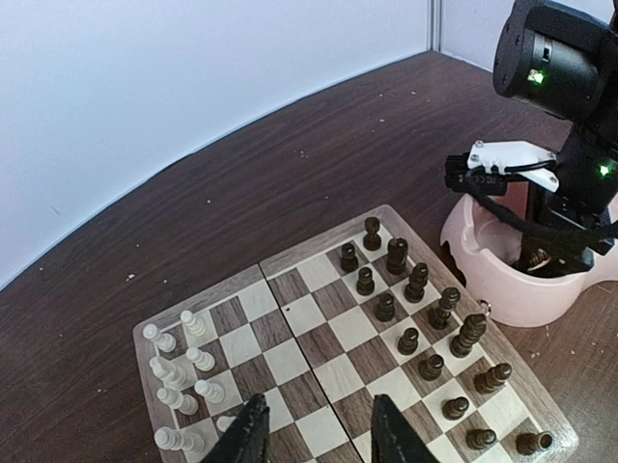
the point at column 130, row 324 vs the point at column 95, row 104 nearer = The point at column 130, row 324
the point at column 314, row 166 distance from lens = 42.0 cm
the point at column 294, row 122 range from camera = 50.0 cm
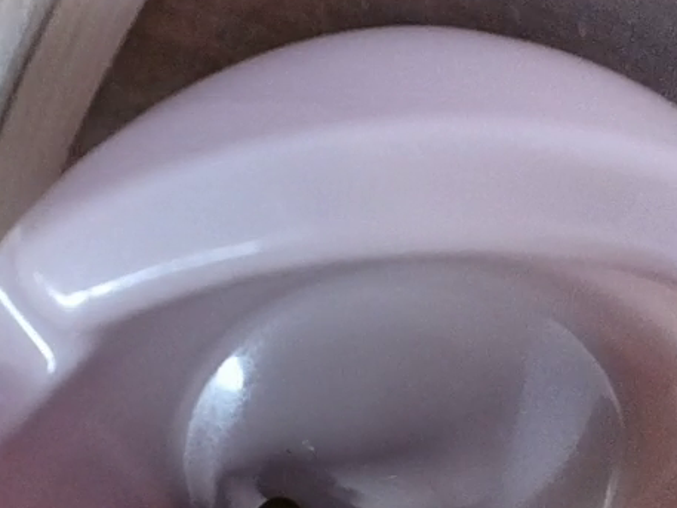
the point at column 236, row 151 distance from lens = 3.8 cm
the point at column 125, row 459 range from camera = 7.0 cm
